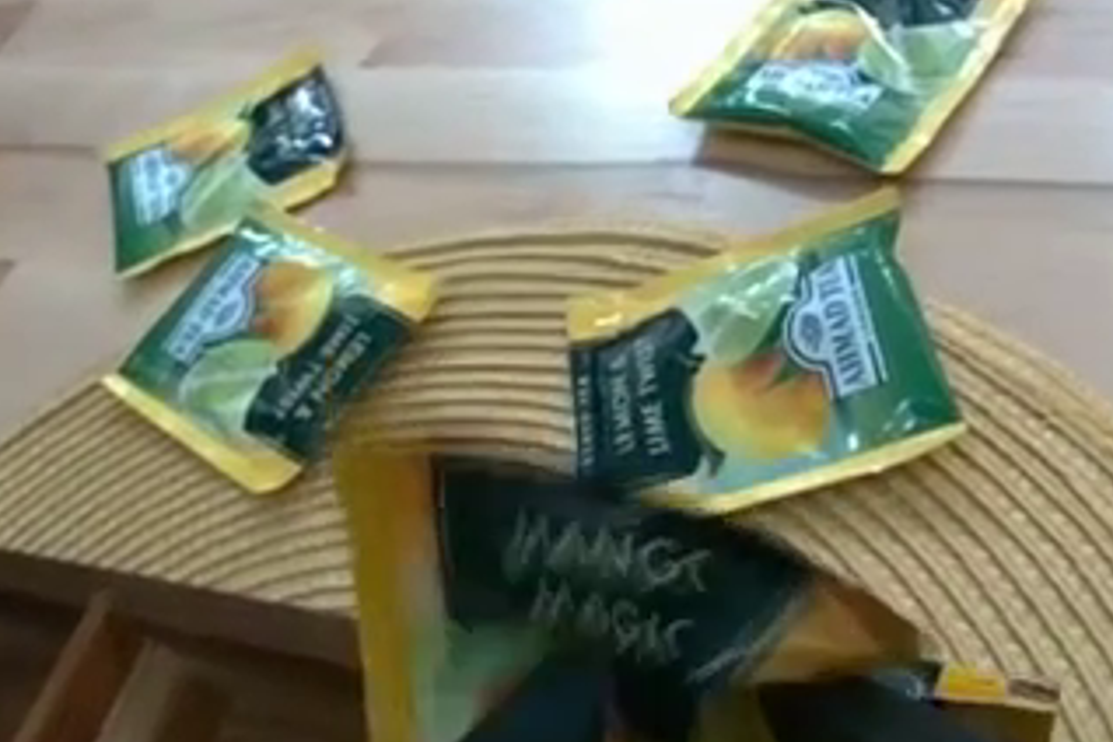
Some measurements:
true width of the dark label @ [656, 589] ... 1.3 cm
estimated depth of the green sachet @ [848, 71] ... 26.9 cm
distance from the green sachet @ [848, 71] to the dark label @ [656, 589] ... 21.1 cm
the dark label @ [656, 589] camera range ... 9.6 cm
